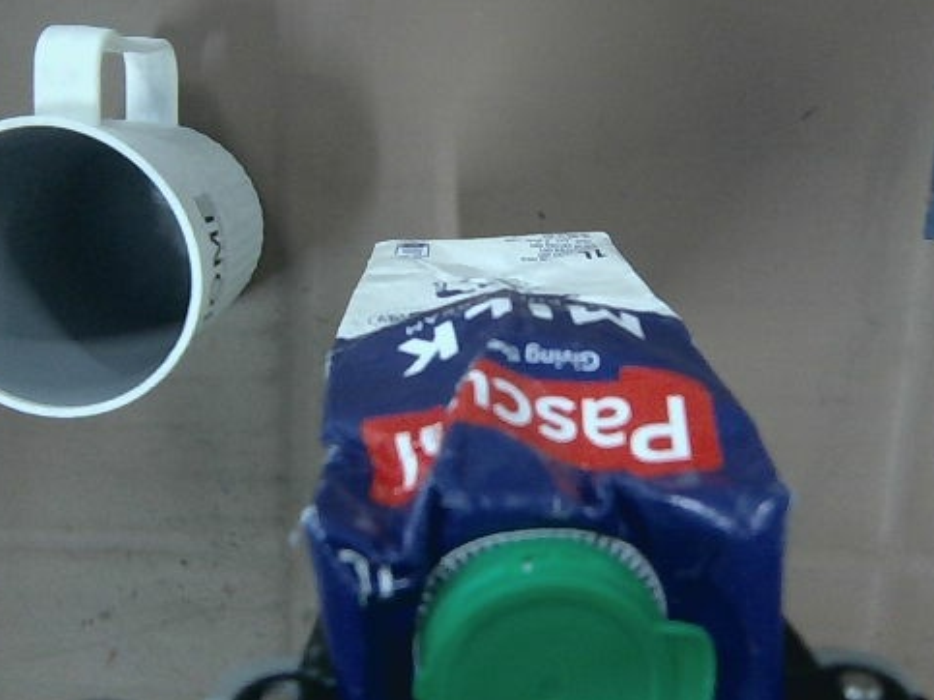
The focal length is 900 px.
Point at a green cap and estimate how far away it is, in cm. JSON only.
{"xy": [548, 641], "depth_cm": 10.9}
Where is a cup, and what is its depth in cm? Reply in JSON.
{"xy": [74, 240], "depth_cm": 33.3}
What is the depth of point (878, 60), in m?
0.330
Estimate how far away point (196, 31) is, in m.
0.324
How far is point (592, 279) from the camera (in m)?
0.215
